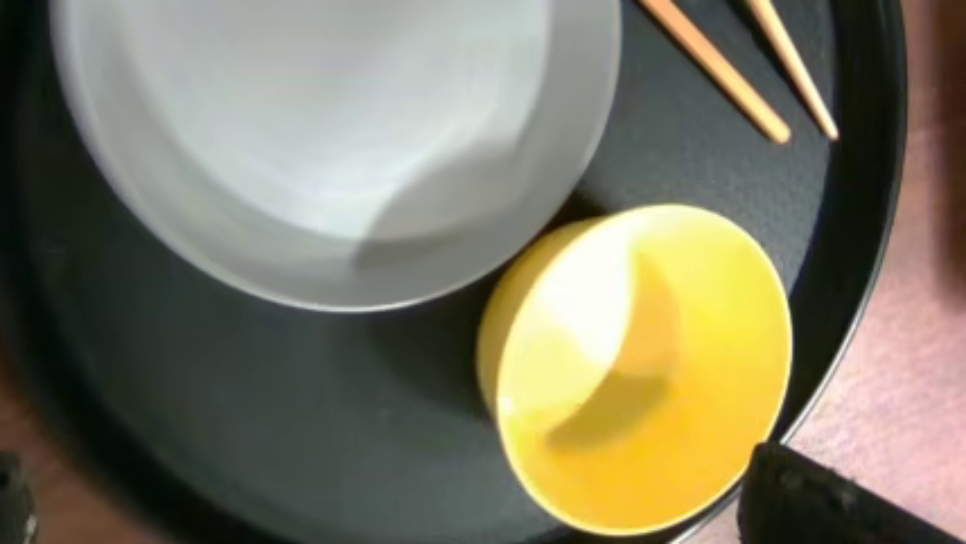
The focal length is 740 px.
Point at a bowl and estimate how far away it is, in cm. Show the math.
Location: (337, 3)
Edge pixels: (57, 65), (617, 65)
Size in the image = 617 - 57 = 560 px
Physical size ≈ 18.7 cm
Distance = focal length * physical size / size in the image = 740 * 18.7 / 560 = 24.7 cm
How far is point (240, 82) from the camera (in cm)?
24.7
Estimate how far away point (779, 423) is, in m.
0.319
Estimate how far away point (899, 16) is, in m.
0.303
